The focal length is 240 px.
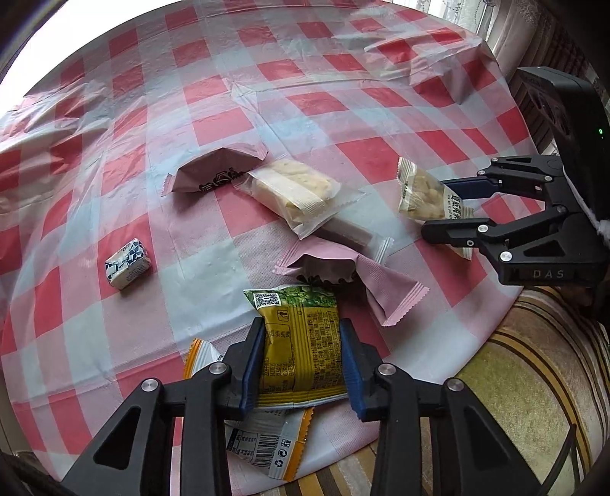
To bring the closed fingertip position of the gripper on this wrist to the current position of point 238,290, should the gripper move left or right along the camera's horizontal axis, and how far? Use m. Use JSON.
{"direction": "left", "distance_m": 0.037}

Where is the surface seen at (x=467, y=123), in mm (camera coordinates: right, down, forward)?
(262, -222, 250)

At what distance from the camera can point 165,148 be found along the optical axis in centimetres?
18.4

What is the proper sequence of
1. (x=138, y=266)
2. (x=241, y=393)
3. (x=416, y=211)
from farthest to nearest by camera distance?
(x=416, y=211) → (x=138, y=266) → (x=241, y=393)

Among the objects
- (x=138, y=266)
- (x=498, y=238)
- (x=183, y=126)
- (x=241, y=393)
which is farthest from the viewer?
(x=183, y=126)

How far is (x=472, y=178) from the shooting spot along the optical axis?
0.143 m

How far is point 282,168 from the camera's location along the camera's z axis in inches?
6.06

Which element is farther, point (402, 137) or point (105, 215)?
point (402, 137)

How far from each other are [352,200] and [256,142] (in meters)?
0.116

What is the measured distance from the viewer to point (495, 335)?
0.393ft

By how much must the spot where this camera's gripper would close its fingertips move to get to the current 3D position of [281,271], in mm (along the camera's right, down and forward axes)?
(-11, -31, 3)

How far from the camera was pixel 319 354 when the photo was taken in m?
0.102

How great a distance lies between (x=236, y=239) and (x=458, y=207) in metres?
0.169

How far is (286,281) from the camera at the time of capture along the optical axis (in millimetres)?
139

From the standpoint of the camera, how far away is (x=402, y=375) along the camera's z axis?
0.072 m

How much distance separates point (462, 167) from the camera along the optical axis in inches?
7.88

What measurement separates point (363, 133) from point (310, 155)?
0.069m

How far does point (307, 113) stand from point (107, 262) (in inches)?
9.01

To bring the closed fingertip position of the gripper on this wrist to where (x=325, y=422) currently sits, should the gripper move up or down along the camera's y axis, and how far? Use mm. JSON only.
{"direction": "down", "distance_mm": 51}

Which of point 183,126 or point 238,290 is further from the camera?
point 183,126

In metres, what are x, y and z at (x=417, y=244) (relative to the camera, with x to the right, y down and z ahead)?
(0.084, -0.014, 0.154)

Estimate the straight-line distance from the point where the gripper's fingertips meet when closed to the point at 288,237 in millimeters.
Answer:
56

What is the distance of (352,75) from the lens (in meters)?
0.262

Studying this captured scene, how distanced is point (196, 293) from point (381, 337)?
0.114m

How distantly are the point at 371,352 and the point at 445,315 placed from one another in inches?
3.21

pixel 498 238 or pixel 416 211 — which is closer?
pixel 498 238

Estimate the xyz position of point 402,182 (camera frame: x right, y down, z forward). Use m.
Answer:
(0.075, -0.060, 0.156)
